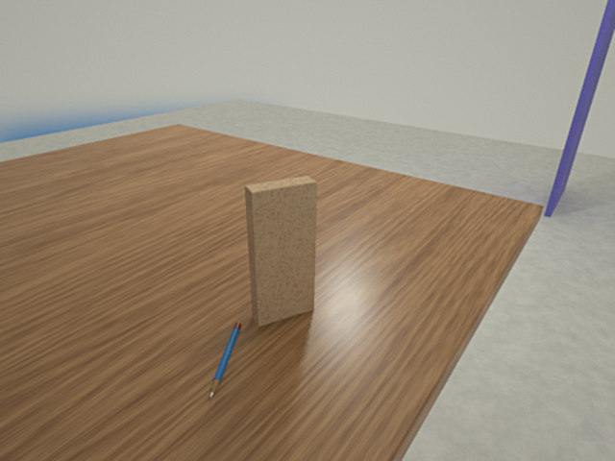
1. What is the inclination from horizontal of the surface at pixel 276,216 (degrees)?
90°
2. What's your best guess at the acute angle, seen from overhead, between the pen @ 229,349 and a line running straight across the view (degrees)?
84°
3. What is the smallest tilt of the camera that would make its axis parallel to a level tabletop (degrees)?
27°
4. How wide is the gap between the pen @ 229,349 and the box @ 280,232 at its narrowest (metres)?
0.017 meters
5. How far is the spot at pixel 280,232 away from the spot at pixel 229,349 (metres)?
0.124 meters
